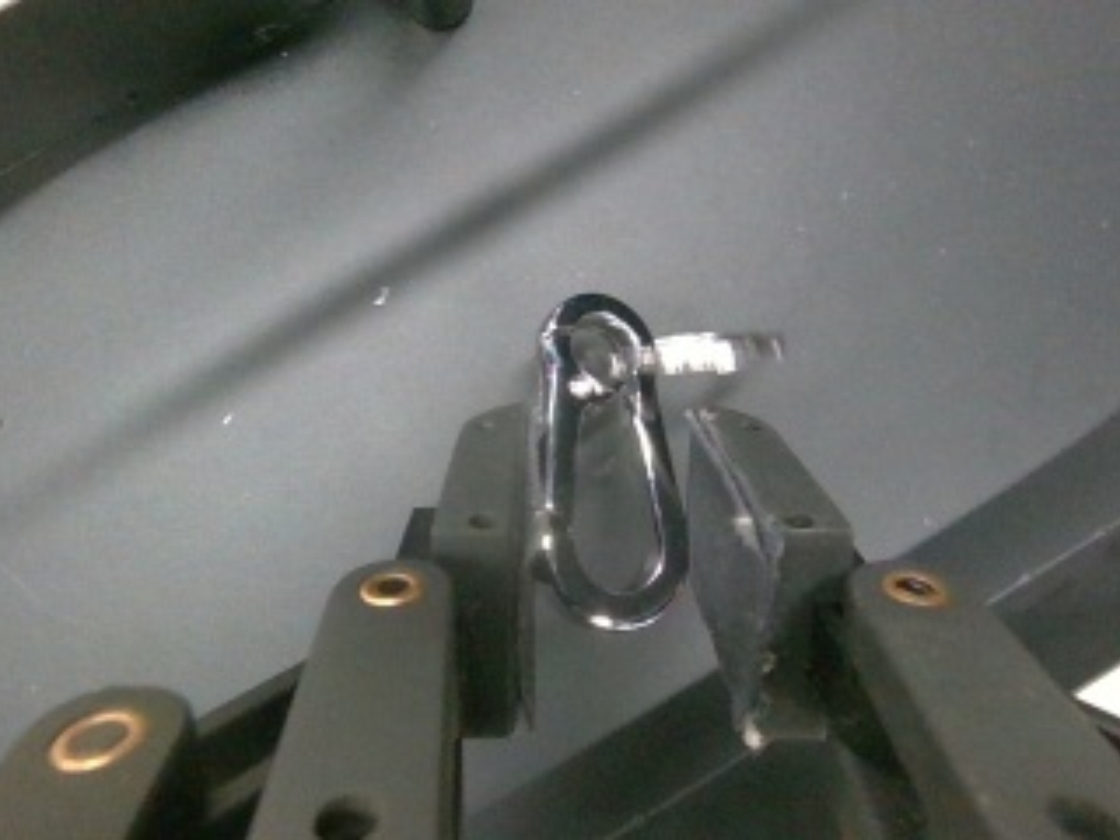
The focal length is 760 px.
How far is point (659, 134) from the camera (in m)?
0.134
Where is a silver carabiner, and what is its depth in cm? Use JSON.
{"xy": [586, 376], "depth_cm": 10.1}
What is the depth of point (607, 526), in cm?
11.2
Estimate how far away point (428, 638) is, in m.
0.065
